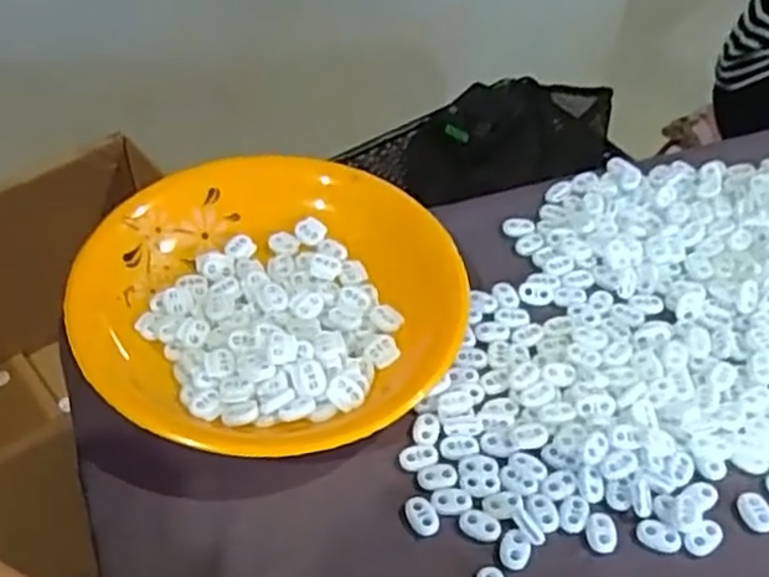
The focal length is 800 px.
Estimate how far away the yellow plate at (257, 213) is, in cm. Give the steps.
Edge pixels: (63, 307), (469, 307)
Actual size: about 25.9 cm
Size in the image = 469 - 63 = 406 px
Distance from the camera = focal length * actual size / size in the image = 800 * 25.9 / 406 = 51.0 cm
